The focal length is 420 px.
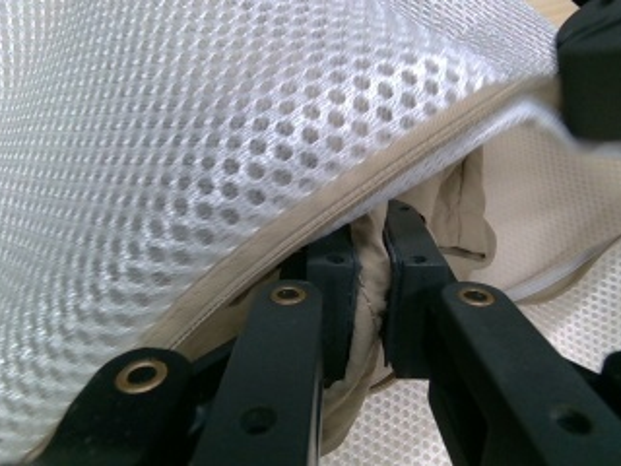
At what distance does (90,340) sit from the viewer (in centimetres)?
10.2

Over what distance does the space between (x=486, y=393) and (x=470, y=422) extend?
0.01 metres

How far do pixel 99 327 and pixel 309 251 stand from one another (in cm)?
5.5

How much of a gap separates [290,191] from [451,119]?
38 mm

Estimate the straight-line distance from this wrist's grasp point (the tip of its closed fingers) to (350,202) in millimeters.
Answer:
26

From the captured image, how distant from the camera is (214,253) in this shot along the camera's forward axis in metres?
0.09

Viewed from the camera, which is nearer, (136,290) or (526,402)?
(526,402)

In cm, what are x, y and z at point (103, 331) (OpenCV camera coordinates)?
(-4.7, 2.2, 9.8)

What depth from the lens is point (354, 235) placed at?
0.09 metres

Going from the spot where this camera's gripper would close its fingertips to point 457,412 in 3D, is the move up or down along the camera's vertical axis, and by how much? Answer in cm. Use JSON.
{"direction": "down", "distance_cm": 2.7}

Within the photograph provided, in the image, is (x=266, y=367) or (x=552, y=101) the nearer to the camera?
(x=266, y=367)

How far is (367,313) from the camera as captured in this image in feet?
0.28

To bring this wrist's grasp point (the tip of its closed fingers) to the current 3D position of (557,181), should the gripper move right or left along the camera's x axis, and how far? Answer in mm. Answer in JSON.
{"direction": "right", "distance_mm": 131}

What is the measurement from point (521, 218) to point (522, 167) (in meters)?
0.04

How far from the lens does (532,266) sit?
21.3cm

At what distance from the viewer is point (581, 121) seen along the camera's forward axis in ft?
0.25

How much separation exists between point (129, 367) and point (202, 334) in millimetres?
25

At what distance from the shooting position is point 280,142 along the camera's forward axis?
97 mm

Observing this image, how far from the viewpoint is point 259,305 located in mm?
73

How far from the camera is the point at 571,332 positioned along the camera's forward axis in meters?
0.20

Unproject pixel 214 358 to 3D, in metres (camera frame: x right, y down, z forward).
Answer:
(-0.015, 0.020, 0.068)

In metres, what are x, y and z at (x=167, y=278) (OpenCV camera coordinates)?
(-0.030, 0.010, 0.091)

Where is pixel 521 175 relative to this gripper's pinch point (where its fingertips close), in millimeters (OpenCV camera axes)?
(109, -36, 131)

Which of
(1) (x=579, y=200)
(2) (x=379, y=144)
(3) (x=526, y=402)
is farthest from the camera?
(1) (x=579, y=200)

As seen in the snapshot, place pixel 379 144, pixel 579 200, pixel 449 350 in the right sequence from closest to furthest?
pixel 449 350
pixel 379 144
pixel 579 200

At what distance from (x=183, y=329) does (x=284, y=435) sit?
0.154 ft

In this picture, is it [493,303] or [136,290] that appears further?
[136,290]
